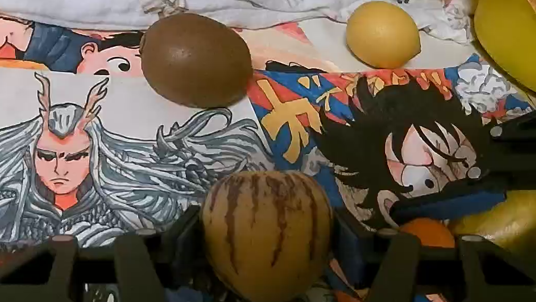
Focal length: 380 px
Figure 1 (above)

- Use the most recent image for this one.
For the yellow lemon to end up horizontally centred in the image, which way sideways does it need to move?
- left
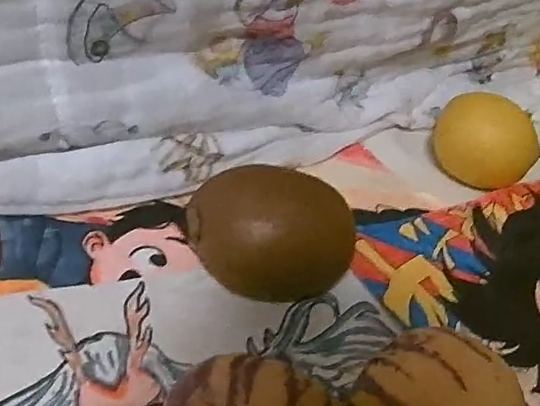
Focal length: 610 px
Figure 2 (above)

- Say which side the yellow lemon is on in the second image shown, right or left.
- right
